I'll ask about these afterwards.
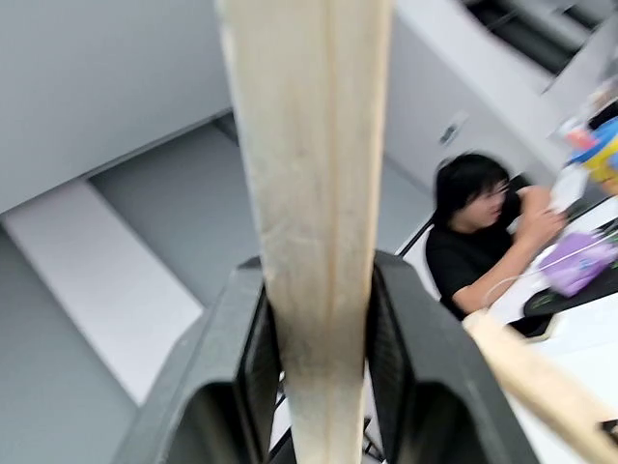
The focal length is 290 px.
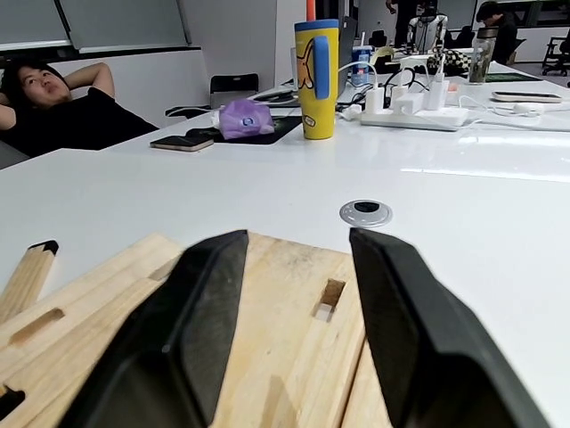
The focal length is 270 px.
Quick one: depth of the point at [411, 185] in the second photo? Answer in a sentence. The depth is 36.0 cm.
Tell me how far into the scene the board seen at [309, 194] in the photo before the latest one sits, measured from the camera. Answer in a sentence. It's 5.7 cm away.
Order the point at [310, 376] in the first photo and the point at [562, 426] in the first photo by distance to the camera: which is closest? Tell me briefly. The point at [310, 376] in the first photo, I think.
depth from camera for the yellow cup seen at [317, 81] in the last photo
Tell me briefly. Around 49.0 cm.
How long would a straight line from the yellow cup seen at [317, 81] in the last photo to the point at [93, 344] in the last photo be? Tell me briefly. Somewhere around 49.6 cm.
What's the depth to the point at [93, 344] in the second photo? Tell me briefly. Approximately 16.9 cm.
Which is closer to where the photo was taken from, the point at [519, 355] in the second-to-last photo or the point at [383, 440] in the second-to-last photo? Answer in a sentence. The point at [383, 440] in the second-to-last photo is closer to the camera.
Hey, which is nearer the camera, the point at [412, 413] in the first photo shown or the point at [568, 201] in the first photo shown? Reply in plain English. Going with the point at [412, 413] in the first photo shown.
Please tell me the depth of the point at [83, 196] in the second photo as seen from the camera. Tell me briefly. Roughly 41.1 cm.
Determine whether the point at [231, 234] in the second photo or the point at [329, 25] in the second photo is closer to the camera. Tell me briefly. The point at [231, 234] in the second photo, it seems.
